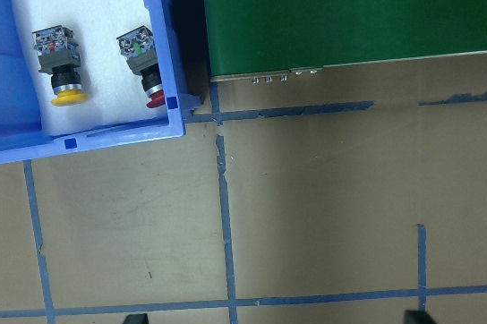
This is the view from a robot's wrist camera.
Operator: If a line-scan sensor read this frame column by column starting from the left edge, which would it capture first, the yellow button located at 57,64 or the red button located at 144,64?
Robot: The yellow button.
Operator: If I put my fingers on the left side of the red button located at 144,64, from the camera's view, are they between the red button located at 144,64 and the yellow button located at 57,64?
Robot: Yes.
